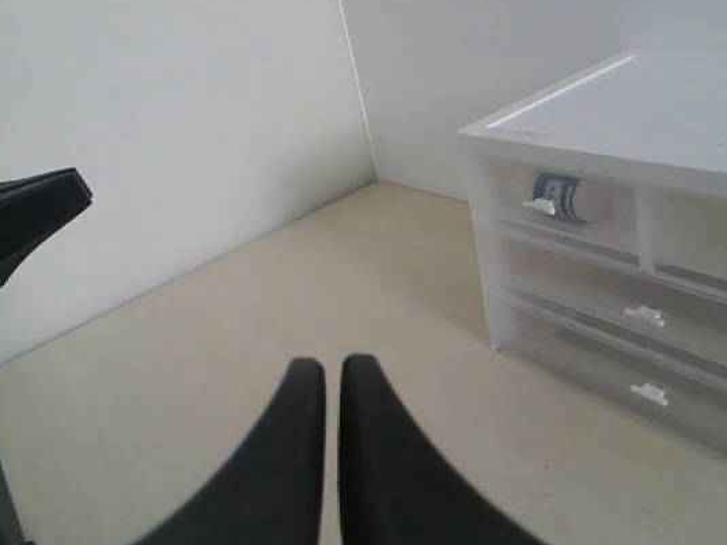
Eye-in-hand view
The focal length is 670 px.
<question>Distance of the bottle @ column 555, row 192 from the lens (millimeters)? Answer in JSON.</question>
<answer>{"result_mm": 551}</answer>
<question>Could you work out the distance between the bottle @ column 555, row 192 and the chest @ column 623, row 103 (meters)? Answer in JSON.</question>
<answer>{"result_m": 0.105}</answer>
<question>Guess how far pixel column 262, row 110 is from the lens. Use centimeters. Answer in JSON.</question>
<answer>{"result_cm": 105.2}</answer>
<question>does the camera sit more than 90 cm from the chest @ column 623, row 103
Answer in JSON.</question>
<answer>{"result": false}</answer>
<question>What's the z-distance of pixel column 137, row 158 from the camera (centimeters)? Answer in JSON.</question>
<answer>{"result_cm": 95.6}</answer>
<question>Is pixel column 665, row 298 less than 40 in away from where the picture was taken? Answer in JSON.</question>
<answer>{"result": true}</answer>
